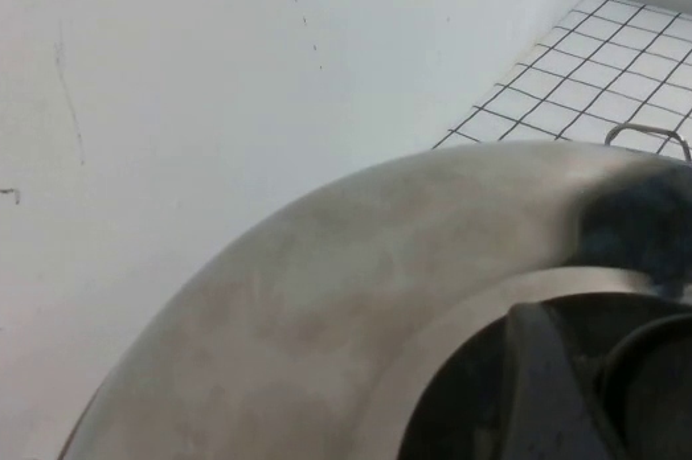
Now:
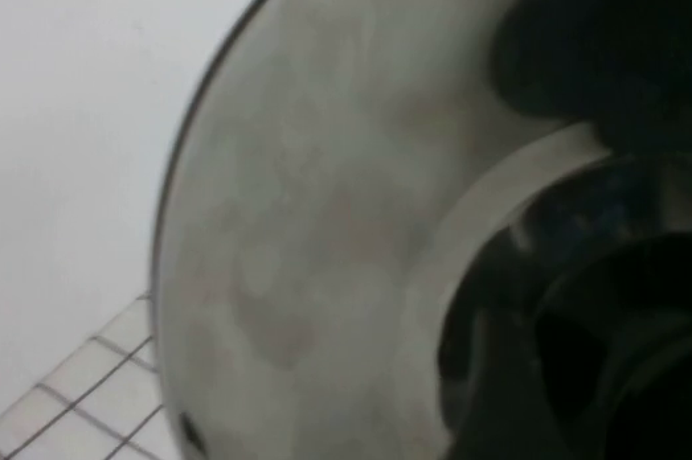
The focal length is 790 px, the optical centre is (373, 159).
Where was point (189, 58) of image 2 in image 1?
[347, 25]
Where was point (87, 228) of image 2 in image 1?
[273, 188]
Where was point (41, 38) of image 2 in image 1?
[210, 23]
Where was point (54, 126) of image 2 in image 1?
[232, 99]
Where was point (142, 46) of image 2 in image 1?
[301, 19]
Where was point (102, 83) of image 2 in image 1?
[269, 57]
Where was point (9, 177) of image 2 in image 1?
[200, 148]
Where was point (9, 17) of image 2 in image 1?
[181, 7]
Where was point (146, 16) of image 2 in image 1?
out of view
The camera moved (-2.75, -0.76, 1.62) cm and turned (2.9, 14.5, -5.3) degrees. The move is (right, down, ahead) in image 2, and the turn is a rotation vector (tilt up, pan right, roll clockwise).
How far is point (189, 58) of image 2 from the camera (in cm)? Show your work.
Match in image 1: (347, 25)
Lens distortion: small
Without the rotation = (347, 25) rotated by (-2.9, -14.5, 5.3) degrees = (153, 50)
Shift in x = 153 − 189 = -36 px
Pixels from centre = 153 − 373 = -220 px
Depth = (focal length × move right − pixels from centre × move ahead) / shift = (790 × (-2.75) − (-220) × 1.62) / (-36) = (-2172.5 − (-356.4)) / (-36) = -1816.1 / (-36) = 50.4 cm
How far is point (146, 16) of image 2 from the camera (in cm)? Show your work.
Match in image 1: out of view, so can't triangulate
Depth ≈ 43.8 cm
